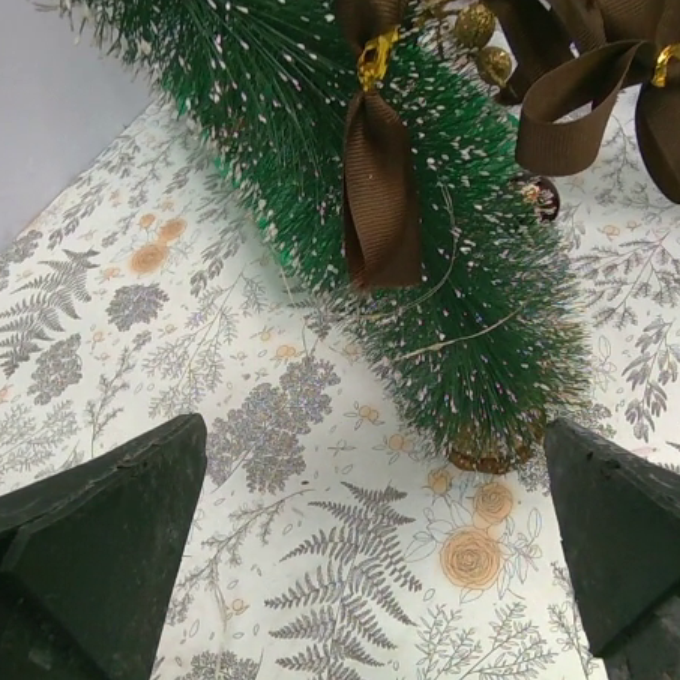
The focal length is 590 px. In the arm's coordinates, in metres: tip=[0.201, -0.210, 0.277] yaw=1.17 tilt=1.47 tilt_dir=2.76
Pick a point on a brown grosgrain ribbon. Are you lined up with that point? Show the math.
Brown grosgrain ribbon: at (382, 207)
Where the gripper would land if it went straight down: (449, 622)
Error right in the picture ≈ 0.007 m (as if seen from straight overhead; perspective puts the point's pixel left of the landing spot)
Error up in the picture ≈ 0.054 m
Picture right, in the arm's axes = (cos(yaw), sin(yaw)) = (cos(1.17), sin(1.17)) = (0.390, 0.921)
Picture up, in the arm's axes = (-sin(yaw), cos(yaw)) = (-0.921, 0.390)
Move = error right · picture right + error up · picture up = 0.007 · (0.390, 0.921) + 0.054 · (-0.921, 0.390) = (-0.047, 0.028) m
Goal = tip + move = (0.201, -0.210) + (-0.047, 0.028) = (0.154, -0.182) m
Distance to move = √((-0.047)² + 0.028²) = 0.055 m
Lined up (within 0.02 m)? 0.055 ≥ 0.02, so no
